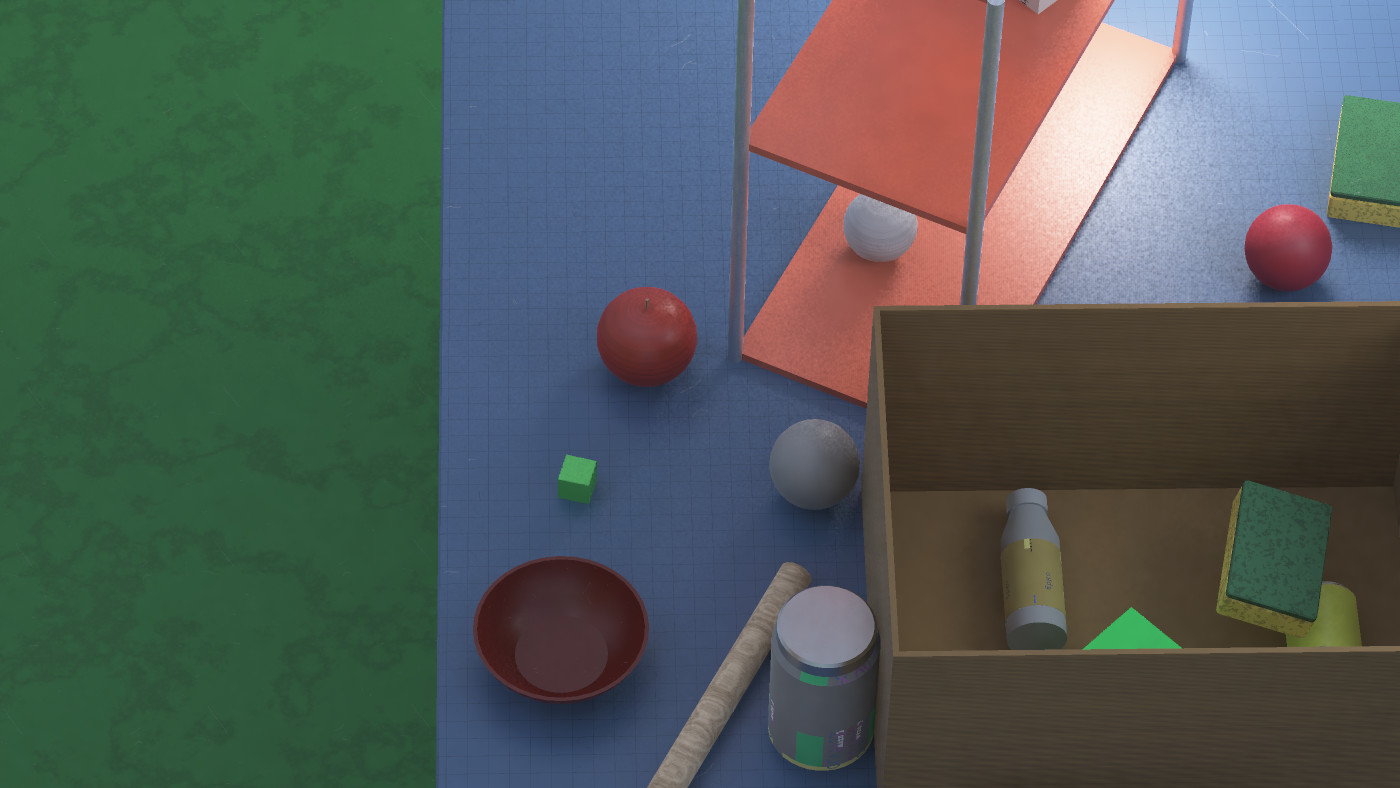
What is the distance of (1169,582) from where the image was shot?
3.629 m

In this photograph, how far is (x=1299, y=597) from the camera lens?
3.523 metres

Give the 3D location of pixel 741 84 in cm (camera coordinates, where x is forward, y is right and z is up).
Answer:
(349.5, 2.9, 21.8)

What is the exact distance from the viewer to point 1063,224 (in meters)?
3.828

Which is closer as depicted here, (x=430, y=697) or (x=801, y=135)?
(x=801, y=135)

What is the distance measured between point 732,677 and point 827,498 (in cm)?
16.8

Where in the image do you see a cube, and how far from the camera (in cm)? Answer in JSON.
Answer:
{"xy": [577, 479], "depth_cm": 365.3}

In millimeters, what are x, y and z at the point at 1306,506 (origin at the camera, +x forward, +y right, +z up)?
(3572, 437, -81)

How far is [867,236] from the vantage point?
12.348 ft

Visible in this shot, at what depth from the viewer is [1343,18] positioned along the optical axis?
13.028 ft

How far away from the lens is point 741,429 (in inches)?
146.17

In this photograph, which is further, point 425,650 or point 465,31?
point 425,650

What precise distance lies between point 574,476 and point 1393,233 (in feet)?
2.234

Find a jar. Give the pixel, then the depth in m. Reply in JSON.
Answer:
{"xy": [823, 678], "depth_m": 3.436}

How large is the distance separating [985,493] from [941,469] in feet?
0.143

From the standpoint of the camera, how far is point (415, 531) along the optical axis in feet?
14.489

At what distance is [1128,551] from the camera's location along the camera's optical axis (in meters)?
3.646

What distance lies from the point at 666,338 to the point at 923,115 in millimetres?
271

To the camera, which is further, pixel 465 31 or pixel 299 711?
pixel 299 711
